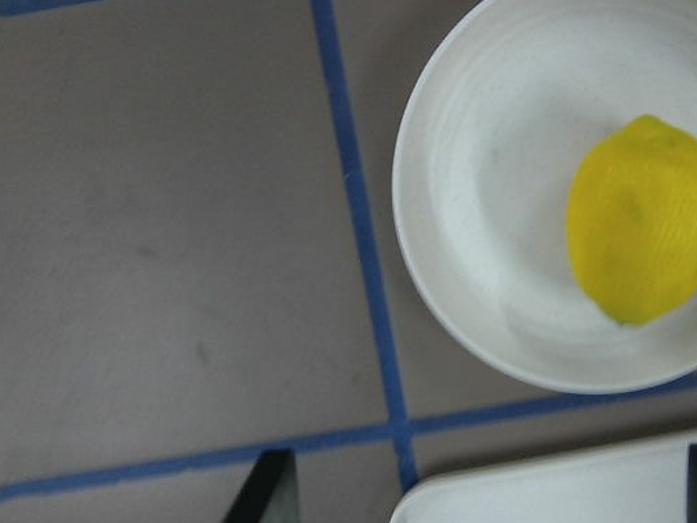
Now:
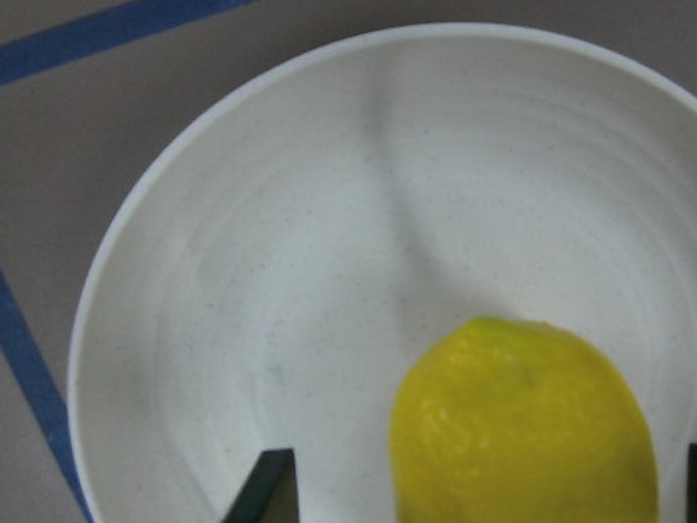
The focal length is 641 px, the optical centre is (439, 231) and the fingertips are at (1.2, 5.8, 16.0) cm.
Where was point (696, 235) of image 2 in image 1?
out of view
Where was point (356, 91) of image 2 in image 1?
out of view
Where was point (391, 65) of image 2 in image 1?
out of view
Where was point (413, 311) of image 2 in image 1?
[581, 128]
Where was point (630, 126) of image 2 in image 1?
out of view
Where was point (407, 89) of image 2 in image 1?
out of view
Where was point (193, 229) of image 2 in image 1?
[471, 56]
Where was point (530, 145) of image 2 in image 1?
[668, 38]
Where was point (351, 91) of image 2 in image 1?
out of view
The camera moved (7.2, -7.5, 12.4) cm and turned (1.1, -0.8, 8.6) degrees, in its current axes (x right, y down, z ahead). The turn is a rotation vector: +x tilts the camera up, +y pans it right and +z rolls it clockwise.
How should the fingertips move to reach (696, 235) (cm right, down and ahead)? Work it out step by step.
Same point in image 1: out of view, so can't triangulate
Depth by eye ≈ 17.6 cm
Right of the camera = (x − centre x) × depth / focal length = (696 − 439) × 17.6 / 641 = 7.1 cm
Down from the camera = (y − centre y) × depth / focal length = (235 − 231) × 17.6 / 641 = 0.1 cm
Offset = (right, down, depth) − fingertips = (7.1, 0.1, 17.6) − (1.2, 5.8, 16.0) = (5.9, -5.7, 1.6) cm
Would closing now pinch that exact spot? no
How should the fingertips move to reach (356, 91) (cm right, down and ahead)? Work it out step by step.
Same point in image 1: out of view, so can't triangulate
Depth by eye ≈ 15.9 cm
Right of the camera = (x − centre x) × depth / focal length = (356 − 439) × 15.9 / 641 = -2.1 cm
Down from the camera = (y − centre y) × depth / focal length = (91 − 231) × 15.9 / 641 = -3.5 cm
Offset = (right, down, depth) − fingertips = (-2.1, -3.5, 15.9) − (1.2, 5.8, 16.0) = (-3.3, -9.3, -0.1) cm
Would closing now pinch that exact spot? no
